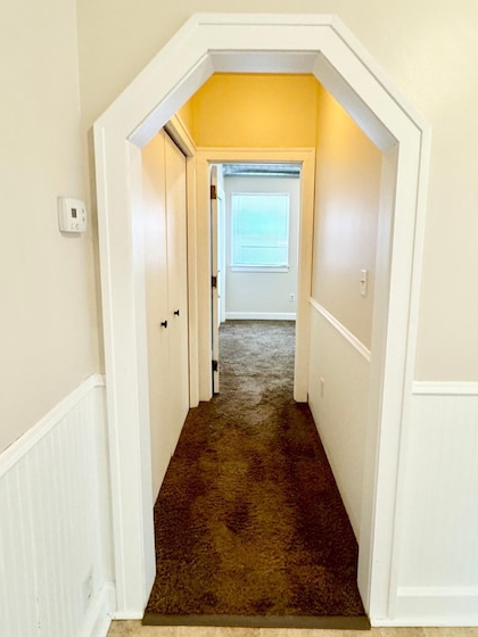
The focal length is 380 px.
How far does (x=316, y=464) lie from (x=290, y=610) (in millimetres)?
1051

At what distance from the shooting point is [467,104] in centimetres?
116

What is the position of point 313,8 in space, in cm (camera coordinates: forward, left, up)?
(113, -24, 100)

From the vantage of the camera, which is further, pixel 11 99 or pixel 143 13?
pixel 143 13

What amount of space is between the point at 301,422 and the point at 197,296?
133 cm

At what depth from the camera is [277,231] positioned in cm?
639

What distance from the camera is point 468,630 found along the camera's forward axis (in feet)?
4.90

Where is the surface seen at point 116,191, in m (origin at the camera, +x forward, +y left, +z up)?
(1.25, 0.41, 0.43)

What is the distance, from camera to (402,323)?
4.19 ft

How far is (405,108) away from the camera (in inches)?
44.6

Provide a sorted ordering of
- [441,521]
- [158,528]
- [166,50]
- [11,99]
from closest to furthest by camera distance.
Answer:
1. [11,99]
2. [166,50]
3. [441,521]
4. [158,528]

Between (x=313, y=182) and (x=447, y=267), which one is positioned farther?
(x=313, y=182)

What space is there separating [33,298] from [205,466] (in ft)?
5.98

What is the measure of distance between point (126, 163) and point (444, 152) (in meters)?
1.05

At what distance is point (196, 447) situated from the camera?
8.95 feet

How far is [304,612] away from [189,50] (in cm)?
208

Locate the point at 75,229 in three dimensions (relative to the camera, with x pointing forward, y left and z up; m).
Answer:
(1.17, 0.51, 0.28)

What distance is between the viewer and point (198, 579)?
170 centimetres

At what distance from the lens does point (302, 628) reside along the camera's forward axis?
4.90 feet

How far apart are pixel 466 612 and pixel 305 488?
937 millimetres

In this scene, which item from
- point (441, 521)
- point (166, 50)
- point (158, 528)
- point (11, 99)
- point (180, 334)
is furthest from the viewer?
point (180, 334)

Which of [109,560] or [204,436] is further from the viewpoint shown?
[204,436]

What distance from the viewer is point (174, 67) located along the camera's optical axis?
1.16 m
